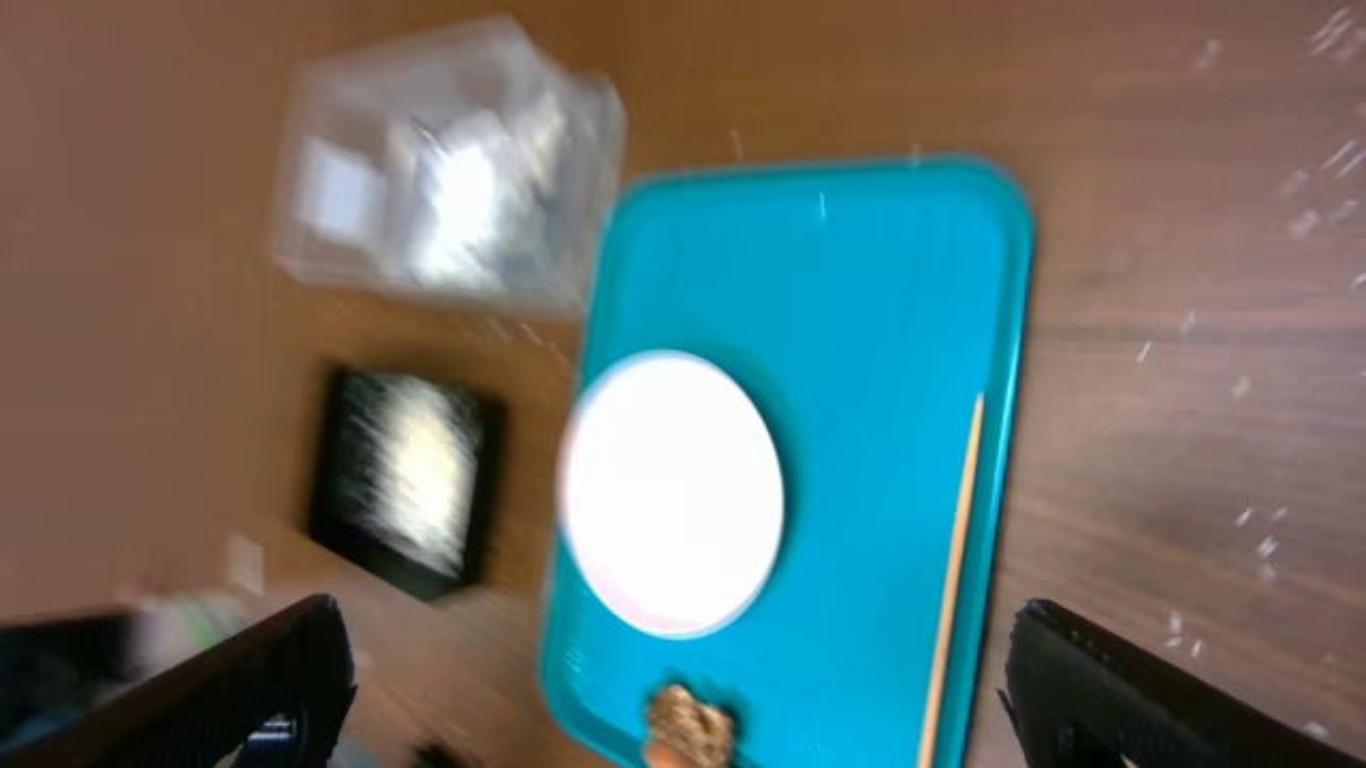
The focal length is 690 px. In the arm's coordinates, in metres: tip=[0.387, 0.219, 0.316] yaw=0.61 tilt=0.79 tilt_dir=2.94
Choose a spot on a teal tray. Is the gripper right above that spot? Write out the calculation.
Teal tray: pixel (856, 278)
Where the gripper would land: (1030, 510)
Gap right in the image ≈ -0.088 m
Gap up in the image ≈ 0.134 m
Image right, in the arm's axes = (cos(yaw), sin(yaw)) = (cos(0.61), sin(0.61)) = (0.820, 0.573)
Image up, in the arm's axes = (-sin(yaw), cos(yaw)) = (-0.573, 0.820)
Move = gap right × image right + gap up × image up = -0.088 × (0.820, 0.573) + 0.134 × (-0.573, 0.820) = (-0.149, 0.059) m
Target = tip + move = (0.387, 0.219) + (-0.149, 0.059) = (0.238, 0.278) m
Distance to move = √((-0.149)² + 0.059²) = 0.160 m
Lined up (within 0.02 m)? 0.160 ≥ 0.02, so no
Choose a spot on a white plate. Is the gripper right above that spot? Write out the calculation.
White plate: pixel (673, 496)
Where the gripper would land: (1030, 510)
Gap right in the image ≈ -0.218 m
Gap up in the image ≈ 0.000 m
Image right, in the arm's axes = (cos(yaw), sin(yaw)) = (cos(0.61), sin(0.61)) = (0.820, 0.573)
Image up, in the arm's axes = (-sin(yaw), cos(yaw)) = (-0.573, 0.820)
Move = gap right × image right + gap up × image up = -0.218 × (0.820, 0.573) + 0.000 × (-0.573, 0.820) = (-0.179, -0.125) m
Target = tip + move = (0.387, 0.219) + (-0.179, -0.125) = (0.208, 0.094) m
Distance to move = √((-0.179)² + (-0.125)²) = 0.218 m
Lined up (within 0.02 m)? 0.218 ≥ 0.02, so no
